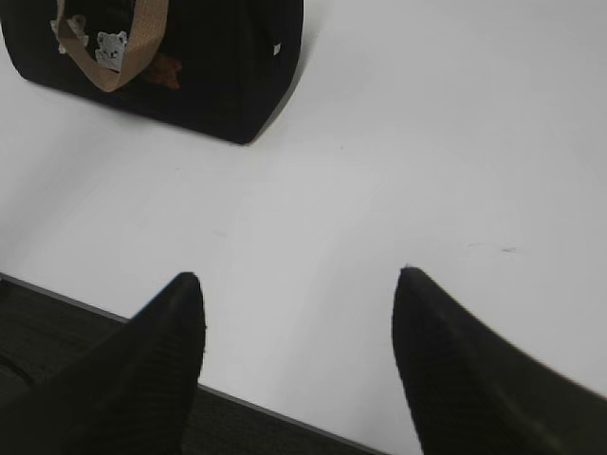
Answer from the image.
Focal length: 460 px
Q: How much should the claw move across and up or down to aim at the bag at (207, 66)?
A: 7.2 cm to the left / 2.1 cm up.
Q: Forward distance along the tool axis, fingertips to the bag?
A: ~30.6 cm.
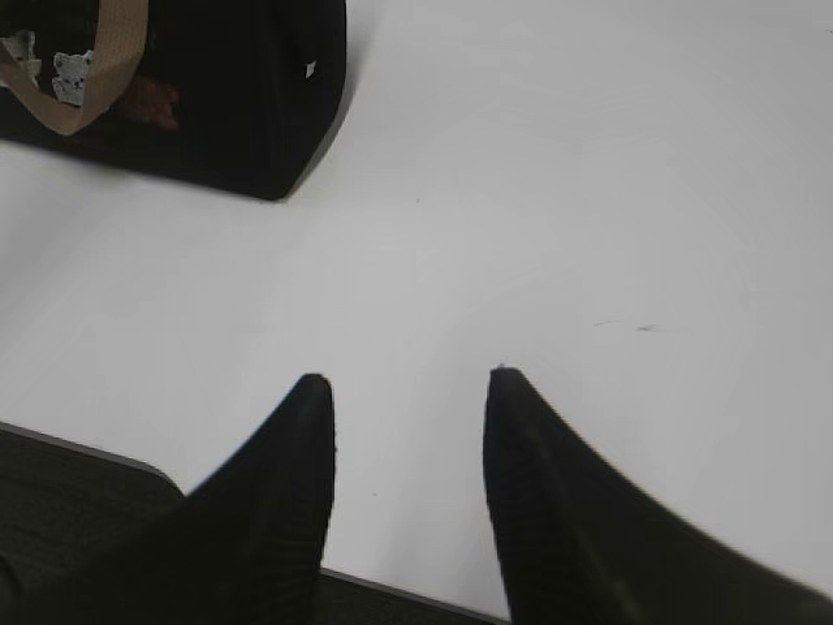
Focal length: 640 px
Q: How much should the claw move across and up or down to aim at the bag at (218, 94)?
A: 11.0 cm to the left / 2.0 cm up.
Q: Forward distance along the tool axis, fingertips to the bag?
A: ~29.9 cm.
